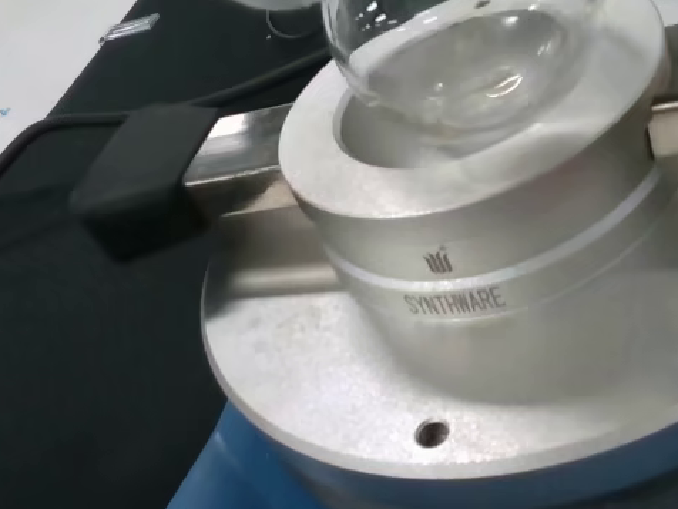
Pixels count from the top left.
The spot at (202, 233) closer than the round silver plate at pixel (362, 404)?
no
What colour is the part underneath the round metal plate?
Blue
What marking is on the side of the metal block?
A dark logo above the word "SYNTHWARE"
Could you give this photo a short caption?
A clear, round-bottomed glass vessel at the opening of a metal lab block.
